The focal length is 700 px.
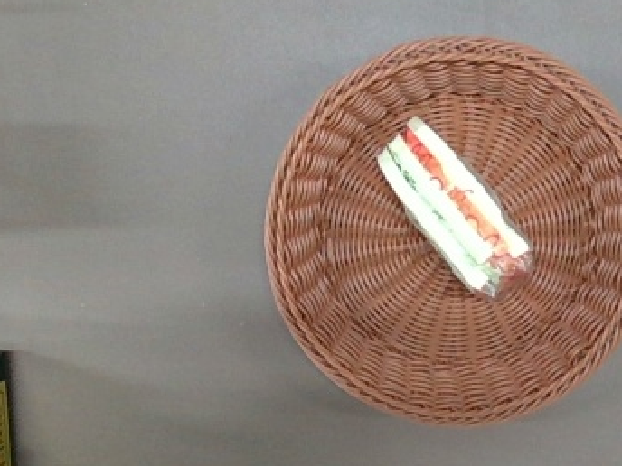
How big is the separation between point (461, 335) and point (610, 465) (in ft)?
0.60

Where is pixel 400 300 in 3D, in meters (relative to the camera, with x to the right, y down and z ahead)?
(0.074, 0.056, 0.573)

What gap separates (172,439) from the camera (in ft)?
2.07

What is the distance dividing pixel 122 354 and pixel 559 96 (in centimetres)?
42.0

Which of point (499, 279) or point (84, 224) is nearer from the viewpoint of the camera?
point (499, 279)

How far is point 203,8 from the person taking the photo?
0.59 m

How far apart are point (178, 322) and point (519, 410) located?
29.7 cm

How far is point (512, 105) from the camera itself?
542mm

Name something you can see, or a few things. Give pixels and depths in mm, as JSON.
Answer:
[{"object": "basket", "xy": [366, 331], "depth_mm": 577}]

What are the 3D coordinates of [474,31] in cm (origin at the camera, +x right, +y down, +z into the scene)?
(12.9, -15.8, 55.6)

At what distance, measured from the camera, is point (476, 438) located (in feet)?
1.93

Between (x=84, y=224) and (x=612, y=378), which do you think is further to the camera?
(x=84, y=224)

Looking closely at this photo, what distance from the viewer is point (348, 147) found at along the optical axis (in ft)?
1.85

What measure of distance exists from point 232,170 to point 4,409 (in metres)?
0.28

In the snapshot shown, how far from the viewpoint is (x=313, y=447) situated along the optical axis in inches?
24.08

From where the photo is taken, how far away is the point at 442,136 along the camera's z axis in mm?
551

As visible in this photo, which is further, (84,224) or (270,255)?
(84,224)

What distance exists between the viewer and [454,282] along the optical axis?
1.849 feet
